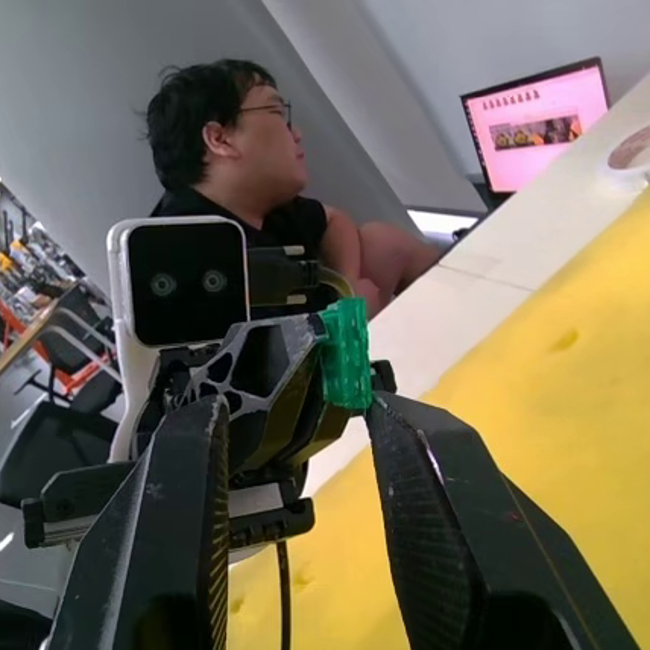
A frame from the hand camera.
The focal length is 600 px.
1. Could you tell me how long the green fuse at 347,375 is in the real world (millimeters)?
Approximately 19 millimeters
